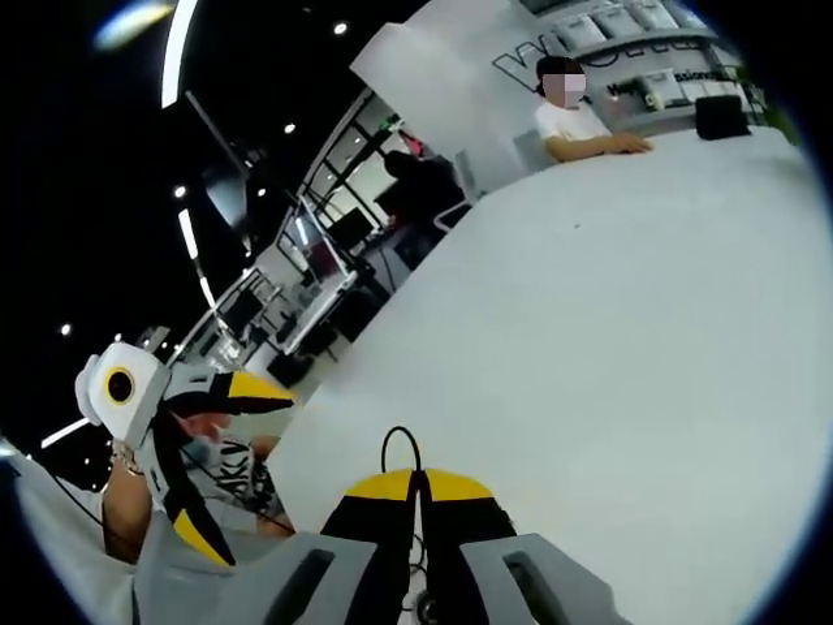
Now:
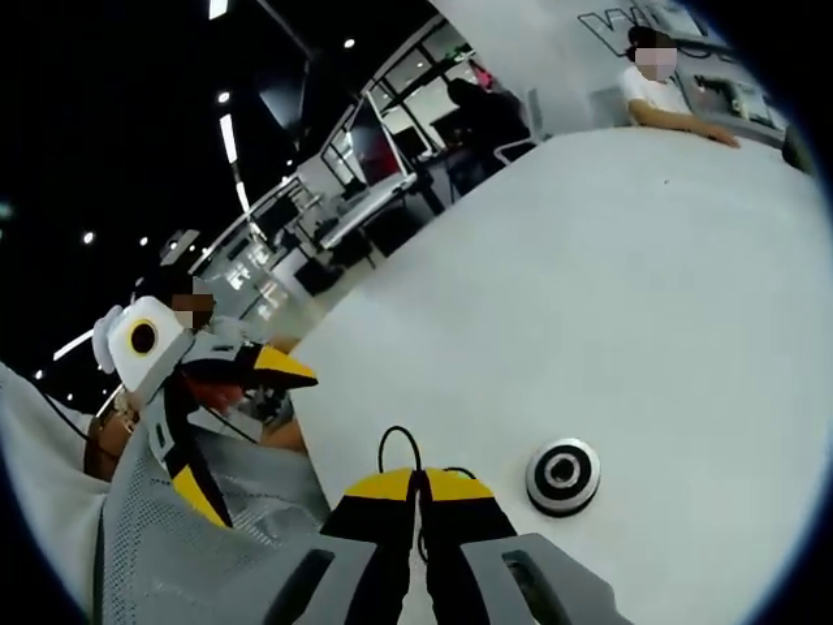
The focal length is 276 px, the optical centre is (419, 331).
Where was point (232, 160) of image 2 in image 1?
[193, 256]
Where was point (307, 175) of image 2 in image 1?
[266, 265]
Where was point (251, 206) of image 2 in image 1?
[217, 301]
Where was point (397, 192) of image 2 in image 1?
[341, 293]
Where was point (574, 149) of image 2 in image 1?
[499, 208]
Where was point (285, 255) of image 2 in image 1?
[255, 350]
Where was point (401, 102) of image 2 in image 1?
[344, 181]
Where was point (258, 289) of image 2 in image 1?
hidden
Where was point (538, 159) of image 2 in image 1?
[471, 223]
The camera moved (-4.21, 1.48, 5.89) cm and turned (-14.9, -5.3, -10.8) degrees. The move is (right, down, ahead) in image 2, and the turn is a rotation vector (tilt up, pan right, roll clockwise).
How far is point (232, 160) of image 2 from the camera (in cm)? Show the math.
In image 1: (193, 256)
Lens distortion: too large to triangulate
Depth by eye ≈ 230.6 cm
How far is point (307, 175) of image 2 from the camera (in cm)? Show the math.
In image 1: (266, 265)
Lens distortion: too large to triangulate
Depth by eye ≈ 436.7 cm
